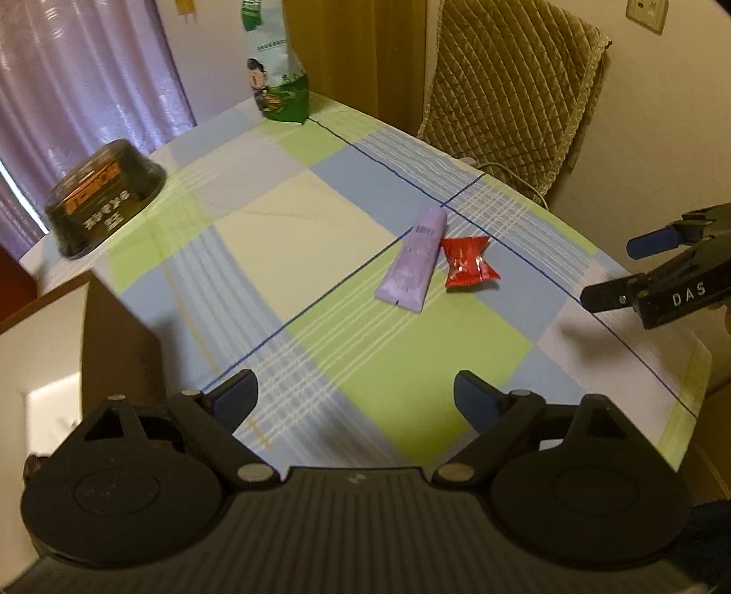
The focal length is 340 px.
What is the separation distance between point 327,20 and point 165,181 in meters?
0.49

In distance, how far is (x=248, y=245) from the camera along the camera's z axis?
0.36 meters

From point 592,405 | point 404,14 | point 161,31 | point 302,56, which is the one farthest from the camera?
point 161,31

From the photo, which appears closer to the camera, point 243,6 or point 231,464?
point 231,464

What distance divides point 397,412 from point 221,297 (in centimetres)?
20.5

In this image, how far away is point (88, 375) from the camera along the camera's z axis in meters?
0.16

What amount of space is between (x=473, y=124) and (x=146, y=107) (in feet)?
4.02

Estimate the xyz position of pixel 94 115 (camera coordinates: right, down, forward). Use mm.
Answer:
(-1047, -701, 874)

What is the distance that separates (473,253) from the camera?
0.30m

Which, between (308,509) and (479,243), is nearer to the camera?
(308,509)

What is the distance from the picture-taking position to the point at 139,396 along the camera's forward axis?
8.62 inches

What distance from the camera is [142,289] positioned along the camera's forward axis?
335 mm

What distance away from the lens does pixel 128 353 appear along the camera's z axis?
0.23 m

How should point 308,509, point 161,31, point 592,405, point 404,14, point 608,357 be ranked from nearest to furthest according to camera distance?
point 308,509 → point 592,405 → point 608,357 → point 404,14 → point 161,31

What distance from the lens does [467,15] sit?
0.58 metres

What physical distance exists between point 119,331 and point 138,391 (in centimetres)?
5.1

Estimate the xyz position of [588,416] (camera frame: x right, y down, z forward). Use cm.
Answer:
(5.7, 3.1, 7.0)

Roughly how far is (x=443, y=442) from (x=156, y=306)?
1.026 ft

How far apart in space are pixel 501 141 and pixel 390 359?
2.350 ft

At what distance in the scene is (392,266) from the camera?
0.32 meters

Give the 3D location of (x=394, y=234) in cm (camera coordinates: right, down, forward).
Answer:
(3.1, -6.5, 35.7)

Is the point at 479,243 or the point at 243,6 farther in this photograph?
the point at 243,6

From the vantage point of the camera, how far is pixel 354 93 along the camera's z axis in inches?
29.95
